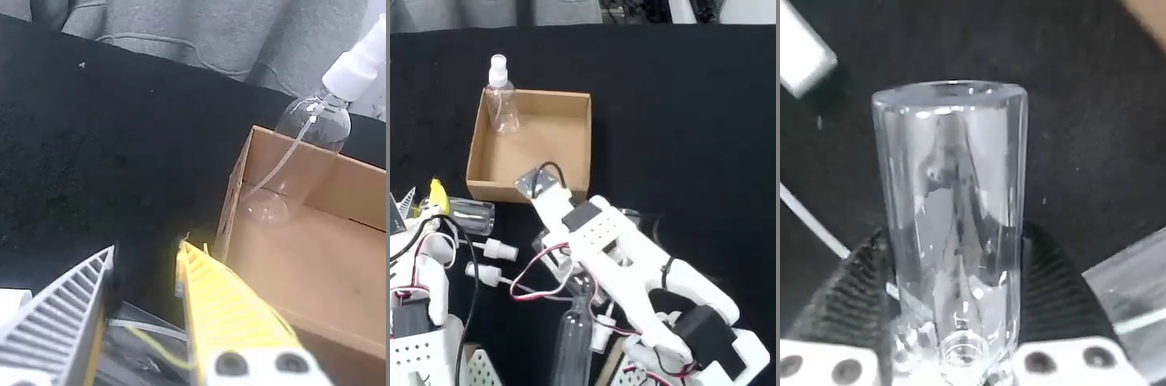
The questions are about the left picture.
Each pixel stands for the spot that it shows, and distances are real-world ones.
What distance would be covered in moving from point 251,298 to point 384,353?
0.11 metres

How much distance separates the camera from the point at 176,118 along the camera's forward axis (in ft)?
1.25

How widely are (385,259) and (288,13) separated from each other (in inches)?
16.61

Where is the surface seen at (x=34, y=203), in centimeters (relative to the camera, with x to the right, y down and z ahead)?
(-11.6, 0.8, 26.3)

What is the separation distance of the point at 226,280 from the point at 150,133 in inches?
10.17

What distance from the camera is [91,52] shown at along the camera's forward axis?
0.43 metres

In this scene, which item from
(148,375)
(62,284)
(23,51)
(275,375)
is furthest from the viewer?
(23,51)

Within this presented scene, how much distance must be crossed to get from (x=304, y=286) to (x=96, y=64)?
32.2cm

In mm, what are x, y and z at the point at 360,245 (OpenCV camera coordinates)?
(130, 40, 304)

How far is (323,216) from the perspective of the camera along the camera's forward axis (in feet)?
1.04

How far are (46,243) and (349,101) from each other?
21.0 cm

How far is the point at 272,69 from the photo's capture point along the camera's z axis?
2.116 ft

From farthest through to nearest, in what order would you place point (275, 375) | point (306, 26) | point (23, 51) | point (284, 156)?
1. point (306, 26)
2. point (23, 51)
3. point (284, 156)
4. point (275, 375)

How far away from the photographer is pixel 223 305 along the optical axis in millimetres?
105

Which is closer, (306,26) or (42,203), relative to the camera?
(42,203)

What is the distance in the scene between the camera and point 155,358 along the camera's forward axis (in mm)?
203

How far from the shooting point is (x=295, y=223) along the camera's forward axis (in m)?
0.30

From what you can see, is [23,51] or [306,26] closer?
[23,51]

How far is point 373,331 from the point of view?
0.826ft

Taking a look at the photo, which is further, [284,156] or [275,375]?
[284,156]

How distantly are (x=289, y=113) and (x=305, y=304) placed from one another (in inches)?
4.93

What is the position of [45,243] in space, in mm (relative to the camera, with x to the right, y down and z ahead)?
(-99, 34, 243)

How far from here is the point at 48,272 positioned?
9.01 inches
